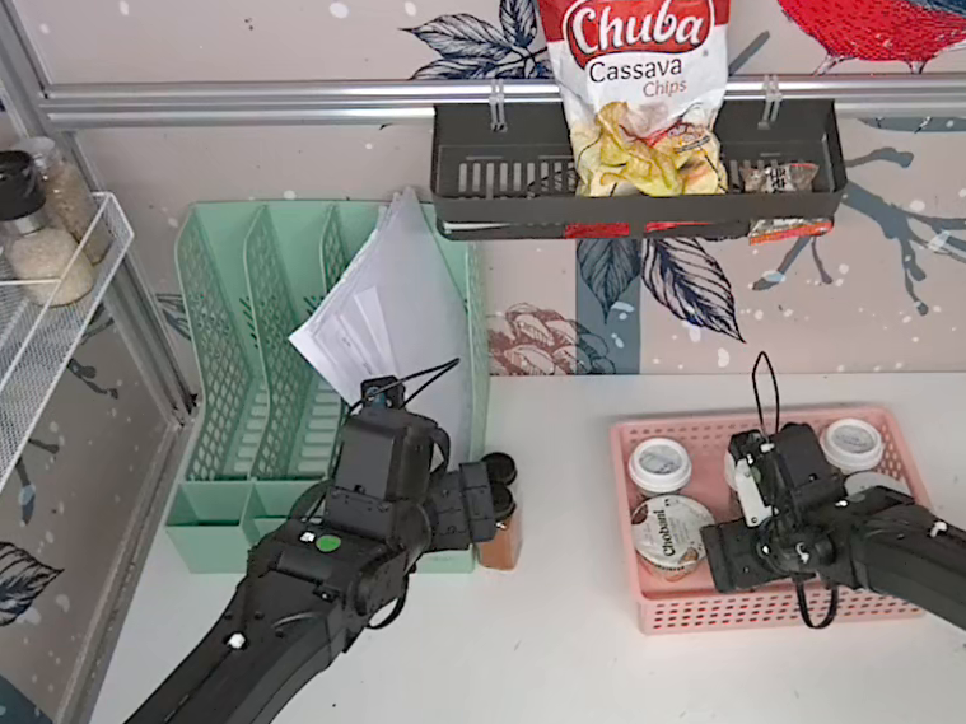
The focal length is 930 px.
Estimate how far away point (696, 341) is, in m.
1.239
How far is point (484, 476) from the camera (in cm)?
78.1
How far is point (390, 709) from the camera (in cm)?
94.4
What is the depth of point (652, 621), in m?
0.971
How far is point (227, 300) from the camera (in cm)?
115.2
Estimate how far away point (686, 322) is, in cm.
122.4
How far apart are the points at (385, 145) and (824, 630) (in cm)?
69.3
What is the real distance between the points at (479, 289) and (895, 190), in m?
0.514
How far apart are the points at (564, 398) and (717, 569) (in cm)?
42.0
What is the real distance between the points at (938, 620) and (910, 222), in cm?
64.7
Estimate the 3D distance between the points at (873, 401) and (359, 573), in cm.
85.6
